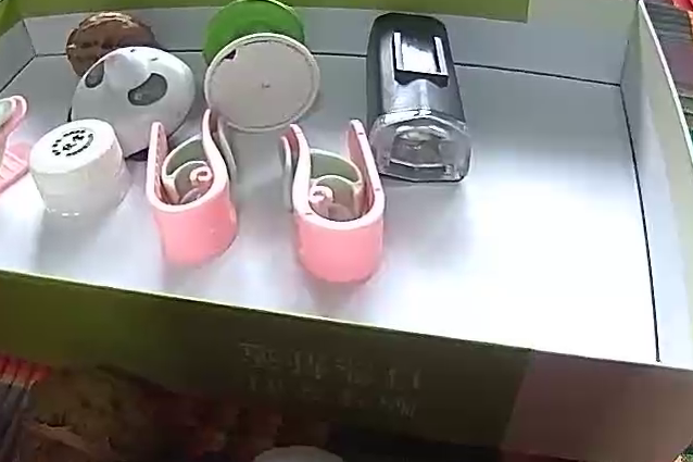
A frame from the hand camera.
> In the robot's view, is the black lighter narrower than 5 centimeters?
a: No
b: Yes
b: Yes
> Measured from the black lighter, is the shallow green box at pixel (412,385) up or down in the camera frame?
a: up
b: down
b: down
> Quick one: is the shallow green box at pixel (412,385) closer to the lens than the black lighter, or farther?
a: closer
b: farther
a: closer
